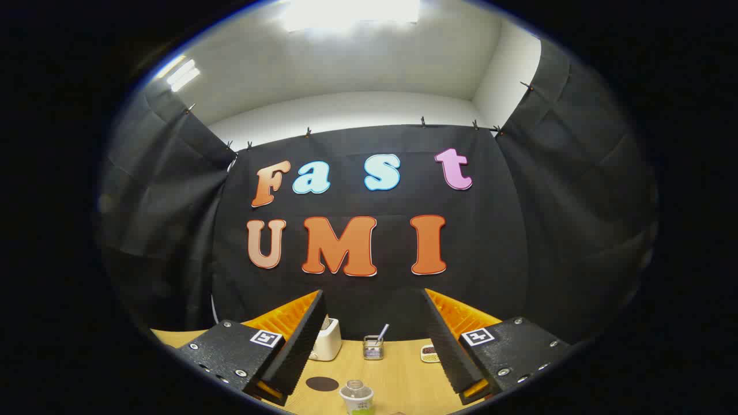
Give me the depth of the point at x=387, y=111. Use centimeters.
Around 144.7cm.
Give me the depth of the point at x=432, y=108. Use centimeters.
Around 147.6cm.
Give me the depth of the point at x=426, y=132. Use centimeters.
Around 91.7cm.
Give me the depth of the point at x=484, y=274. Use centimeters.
Around 66.8cm.
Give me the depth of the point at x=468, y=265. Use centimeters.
Around 69.1cm.
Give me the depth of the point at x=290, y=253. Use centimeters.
Around 79.0cm.
